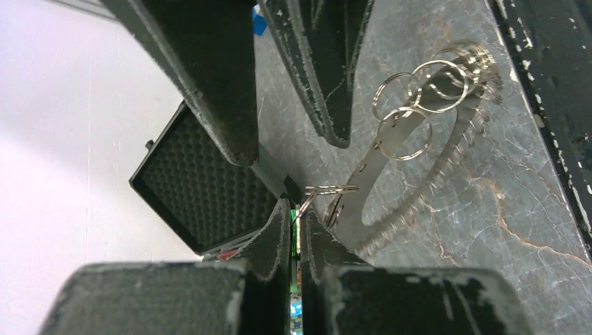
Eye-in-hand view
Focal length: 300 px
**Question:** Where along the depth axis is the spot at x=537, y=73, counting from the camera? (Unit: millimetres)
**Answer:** approx. 258mm

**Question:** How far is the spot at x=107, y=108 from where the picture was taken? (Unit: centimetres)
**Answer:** approx. 72.3cm

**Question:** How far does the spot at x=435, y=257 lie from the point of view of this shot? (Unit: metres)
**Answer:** approx. 0.317m

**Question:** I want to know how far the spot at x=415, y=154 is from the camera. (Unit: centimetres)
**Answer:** approx. 33.6cm

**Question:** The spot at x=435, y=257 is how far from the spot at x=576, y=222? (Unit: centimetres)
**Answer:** approx. 12.2cm

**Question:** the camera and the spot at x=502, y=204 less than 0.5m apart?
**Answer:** yes

